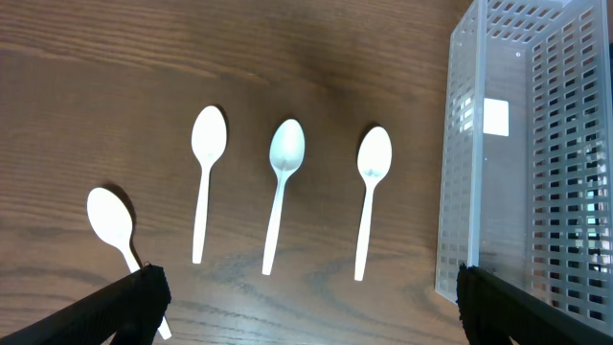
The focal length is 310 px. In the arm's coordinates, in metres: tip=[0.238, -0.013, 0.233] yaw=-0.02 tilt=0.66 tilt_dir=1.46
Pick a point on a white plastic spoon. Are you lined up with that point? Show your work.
White plastic spoon: pixel (375, 149)
Spot straight below the gripper: (289, 249)
Offset right in the picture ≈ 0.092 m
Offset up in the picture ≈ 0.110 m
Picture right, in the arm's axes = (cos(yaw), sin(yaw)) = (cos(-0.02), sin(-0.02)) = (1.000, -0.020)
Picture up, in the arm's axes = (-sin(yaw), cos(yaw)) = (0.020, 1.000)
Move = offset right · picture right + offset up · picture up = 0.092 · (1.000, -0.020) + 0.110 · (0.020, 1.000) = (0.094, 0.108) m
Target = tip + move = (0.238, -0.013) + (0.094, 0.108) = (0.332, 0.095) m
Length of the move = √(0.094² + 0.108²) = 0.143 m
Lined up (within 0.02 m)? 0.143 ≥ 0.02, so no
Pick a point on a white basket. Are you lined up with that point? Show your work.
White basket: pixel (524, 219)
Spot straight below the gripper: (289, 249)
Offset right in the picture ≈ 0.267 m
Offset up in the picture ≈ 0.035 m
Picture right, in the arm's axes = (cos(yaw), sin(yaw)) = (cos(-0.02), sin(-0.02)) = (1.000, -0.020)
Picture up, in the arm's axes = (-sin(yaw), cos(yaw)) = (0.020, 1.000)
Move = offset right · picture right + offset up · picture up = 0.267 · (1.000, -0.020) + 0.035 · (0.020, 1.000) = (0.268, 0.030) m
Target = tip + move = (0.238, -0.013) + (0.268, 0.030) = (0.506, 0.017) m
Length of the move = √(0.268² + 0.030²) = 0.270 m
Lined up (within 0.02 m)? 0.270 ≥ 0.02, so no
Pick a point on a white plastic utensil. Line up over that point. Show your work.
White plastic utensil: pixel (288, 139)
Spot straight below the gripper: (289, 249)
Offset right in the picture ≈ -0.004 m
Offset up in the picture ≈ 0.117 m
Picture right, in the arm's axes = (cos(yaw), sin(yaw)) = (cos(-0.02), sin(-0.02)) = (1.000, -0.020)
Picture up, in the arm's axes = (-sin(yaw), cos(yaw)) = (0.020, 1.000)
Move = offset right · picture right + offset up · picture up = -0.004 · (1.000, -0.020) + 0.117 · (0.020, 1.000) = (-0.002, 0.117) m
Target = tip + move = (0.238, -0.013) + (-0.002, 0.117) = (0.236, 0.104) m
Length of the move = √((-0.002)² + 0.117²) = 0.117 m
Lined up already (within 0.02 m)? 0.117 ≥ 0.02, so no
